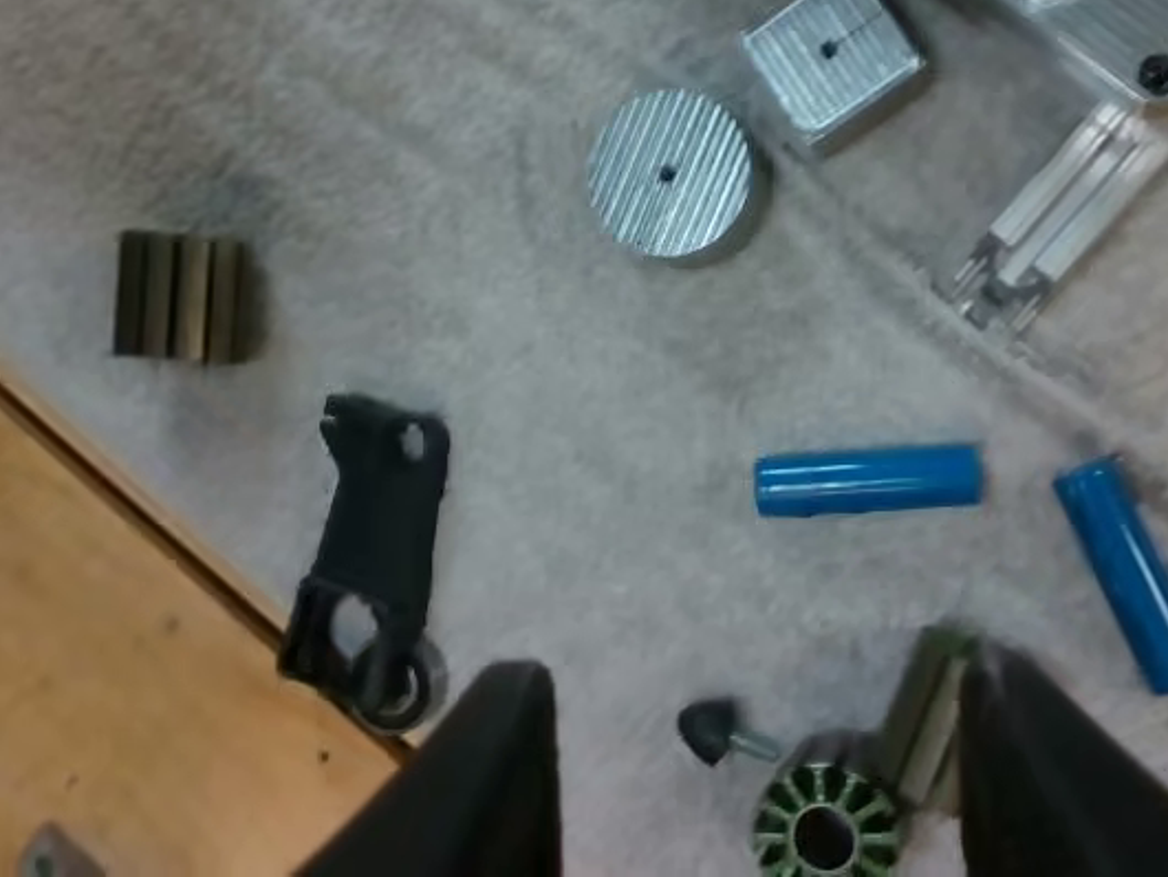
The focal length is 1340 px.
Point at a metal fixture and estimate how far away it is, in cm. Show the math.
Location: (834, 56)
Edge pixels: (777, 100), (892, 14)
Apparent span = √((892 − 777)² + (100 − 14)²) = 144 px
Physical span ≈ 3.9 cm
Distance from the camera = focal length × physical span / apparent span = 1340 × 3.9 / 144 = 36.3 cm
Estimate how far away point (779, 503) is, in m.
0.40
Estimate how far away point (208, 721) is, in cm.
45.3
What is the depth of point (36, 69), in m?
0.48
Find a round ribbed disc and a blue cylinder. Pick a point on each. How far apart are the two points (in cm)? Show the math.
Round ribbed disc: at (673, 159), depth ≈ 39.0 cm
Blue cylinder: at (1158, 622), depth ≈ 36.6 cm
Gap in the image plane ≈ 18.5 cm
Depth gap = 39.0 − 36.6 = 2.4 cm
Straight-line distance = √(gap in the image plane² + depth gap²) = √(18.5² + 2.4²) = 18.7 cm
